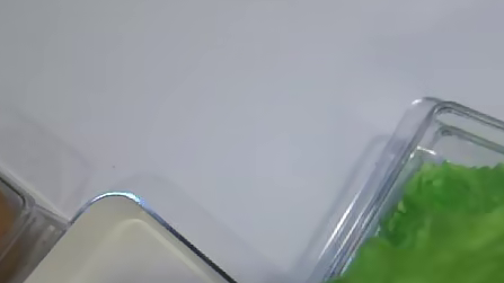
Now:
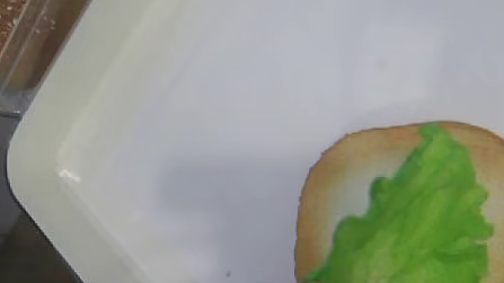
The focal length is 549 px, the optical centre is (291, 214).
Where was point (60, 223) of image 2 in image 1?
out of view
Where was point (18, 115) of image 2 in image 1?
out of view
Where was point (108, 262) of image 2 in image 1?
out of view
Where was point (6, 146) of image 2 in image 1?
out of view
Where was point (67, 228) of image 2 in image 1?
out of view
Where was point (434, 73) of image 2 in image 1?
out of view
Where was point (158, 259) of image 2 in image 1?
out of view
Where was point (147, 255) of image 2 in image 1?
out of view
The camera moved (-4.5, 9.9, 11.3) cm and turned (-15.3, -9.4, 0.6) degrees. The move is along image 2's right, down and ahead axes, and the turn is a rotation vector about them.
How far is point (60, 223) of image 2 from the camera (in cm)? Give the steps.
Same point in image 1: out of view, so can't triangulate
Depth ≈ 28.8 cm
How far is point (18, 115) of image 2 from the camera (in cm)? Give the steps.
Same point in image 1: out of view, so can't triangulate
Depth ≈ 29.1 cm
